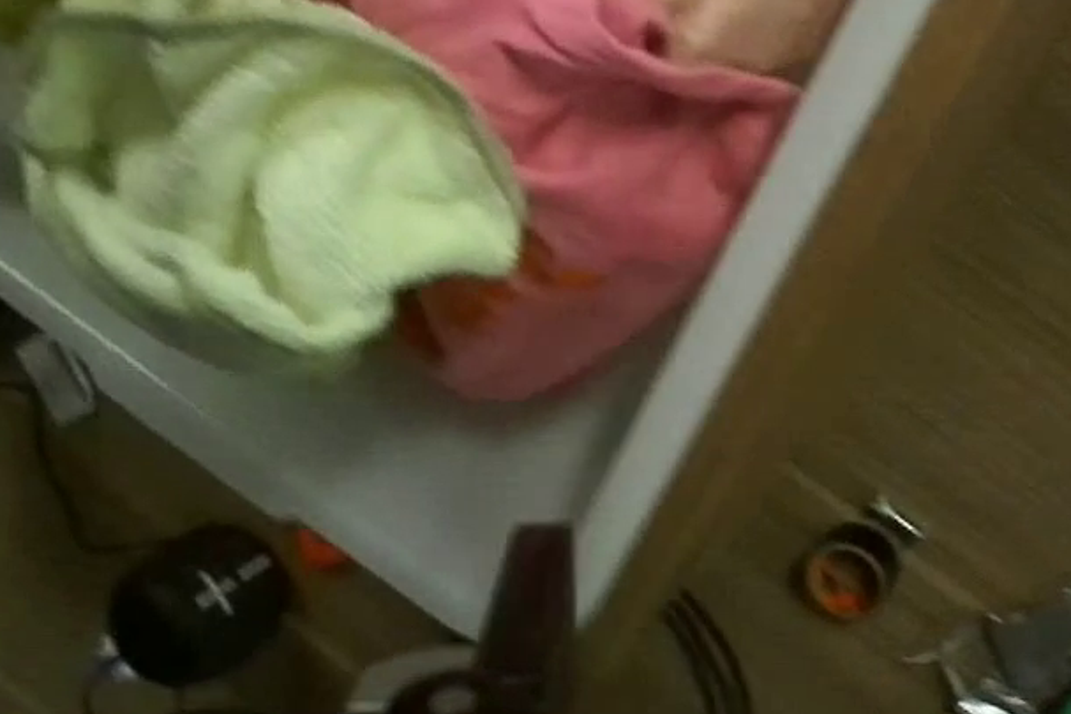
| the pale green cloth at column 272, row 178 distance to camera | 28 cm |
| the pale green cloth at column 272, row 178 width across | 11 cm |
